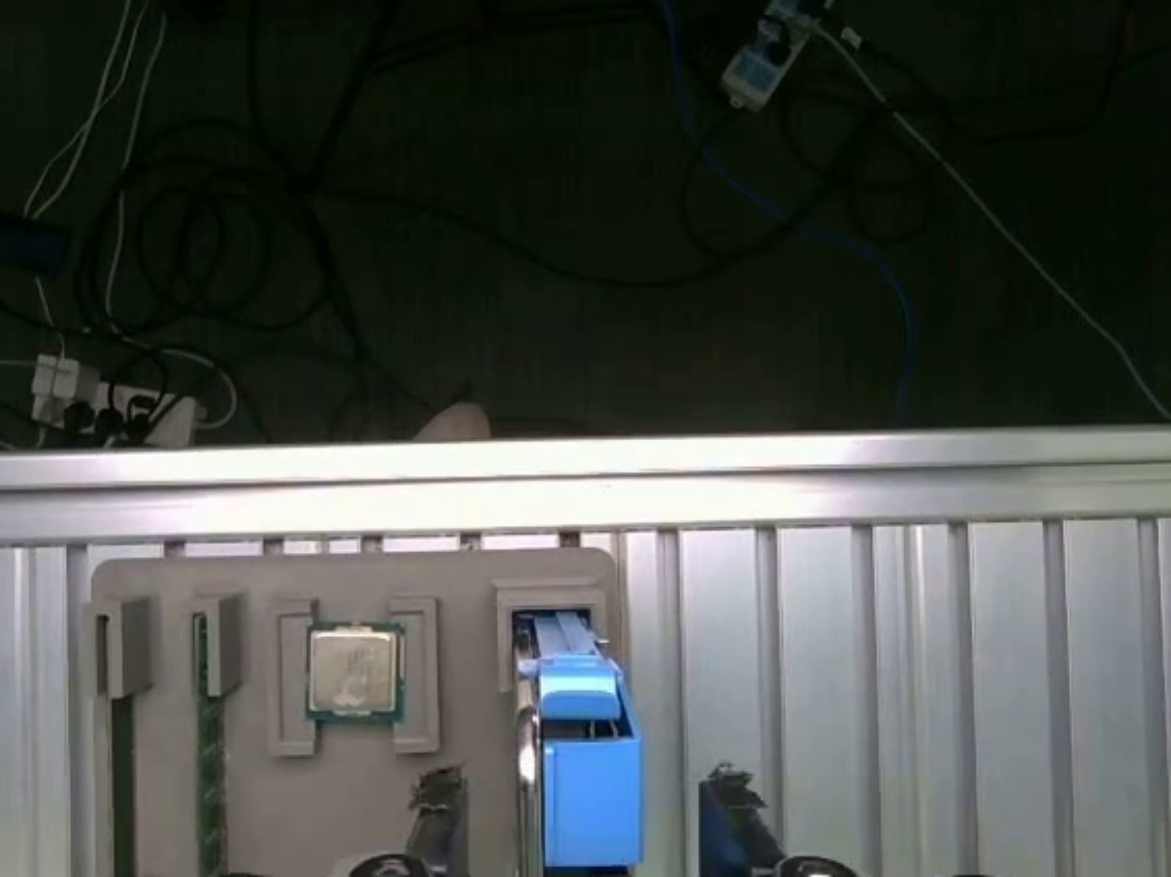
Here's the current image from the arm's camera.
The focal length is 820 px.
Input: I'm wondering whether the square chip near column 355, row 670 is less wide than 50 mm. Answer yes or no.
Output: yes
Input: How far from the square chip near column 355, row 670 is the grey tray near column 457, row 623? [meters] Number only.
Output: 0.042
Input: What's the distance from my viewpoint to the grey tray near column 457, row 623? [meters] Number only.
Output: 0.319
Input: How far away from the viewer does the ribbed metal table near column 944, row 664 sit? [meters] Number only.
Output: 0.330
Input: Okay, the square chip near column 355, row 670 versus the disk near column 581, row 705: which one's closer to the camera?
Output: disk
